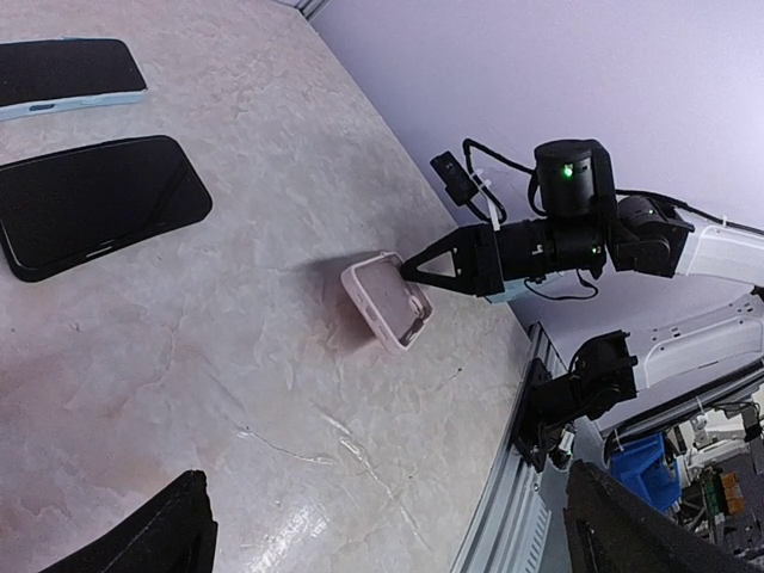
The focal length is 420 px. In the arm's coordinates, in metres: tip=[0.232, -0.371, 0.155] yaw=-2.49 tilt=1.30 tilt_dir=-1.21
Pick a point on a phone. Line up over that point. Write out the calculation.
Phone: at (49, 76)
Where the gripper would land: (179, 528)
Gap right in the picture: about -0.200 m
Gap up in the picture: about 0.224 m
Picture right, in the arm's axes = (cos(yaw), sin(yaw)) = (cos(-2.49), sin(-2.49)) = (-0.795, -0.606)
Picture up, in the arm's axes = (-sin(yaw), cos(yaw)) = (0.606, -0.795)
Move = gap right * picture right + gap up * picture up = -0.200 * (-0.795, -0.606) + 0.224 * (0.606, -0.795) = (0.295, -0.057) m
New position = tip + move = (0.232, -0.371) + (0.295, -0.057) = (0.527, -0.428) m
Distance to move = sqrt(0.295^2 + (-0.057)^2) = 0.300 m
Lined up already (within 0.02 m)? 0.300 >= 0.02, so no
